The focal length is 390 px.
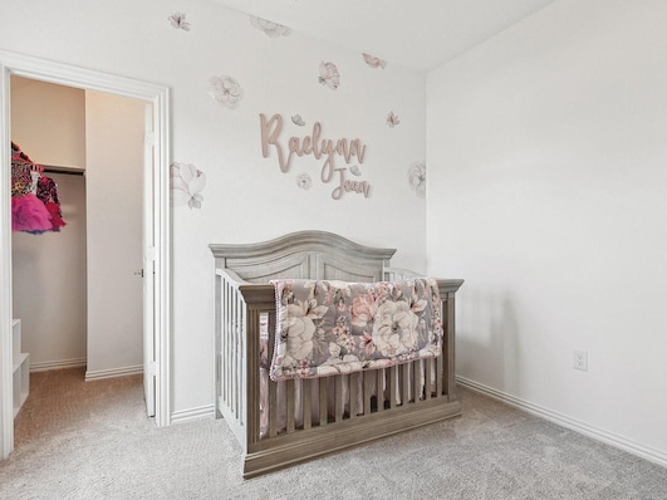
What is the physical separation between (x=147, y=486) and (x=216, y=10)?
244 centimetres

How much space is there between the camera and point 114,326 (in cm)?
305

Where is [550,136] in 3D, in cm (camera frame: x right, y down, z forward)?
(124, -65, 217)

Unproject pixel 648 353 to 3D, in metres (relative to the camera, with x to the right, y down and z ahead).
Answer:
(1.45, 0.48, 1.76)

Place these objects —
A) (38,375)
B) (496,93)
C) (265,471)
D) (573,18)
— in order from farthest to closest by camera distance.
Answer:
(38,375), (496,93), (573,18), (265,471)

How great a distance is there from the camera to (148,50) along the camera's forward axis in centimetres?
211

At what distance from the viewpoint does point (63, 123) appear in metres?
3.10

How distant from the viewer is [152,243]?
7.44 ft

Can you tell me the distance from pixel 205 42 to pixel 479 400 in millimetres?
2747

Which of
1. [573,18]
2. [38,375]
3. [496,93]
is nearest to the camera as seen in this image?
[573,18]

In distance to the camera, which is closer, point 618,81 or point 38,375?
point 618,81

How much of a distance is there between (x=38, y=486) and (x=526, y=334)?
2.48m

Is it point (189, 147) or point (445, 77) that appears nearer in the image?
point (189, 147)

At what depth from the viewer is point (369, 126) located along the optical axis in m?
2.83

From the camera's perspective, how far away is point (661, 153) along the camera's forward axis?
1.71 metres

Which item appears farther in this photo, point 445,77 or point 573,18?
point 445,77

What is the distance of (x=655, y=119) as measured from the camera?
5.66ft

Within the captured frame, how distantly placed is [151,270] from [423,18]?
2.25m

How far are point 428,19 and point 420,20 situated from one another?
5 cm

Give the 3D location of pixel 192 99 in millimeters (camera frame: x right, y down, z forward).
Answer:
(-797, -854, 2221)

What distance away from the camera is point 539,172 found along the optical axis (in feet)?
7.32

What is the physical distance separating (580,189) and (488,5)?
3.91ft

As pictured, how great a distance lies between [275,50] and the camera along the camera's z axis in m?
2.46
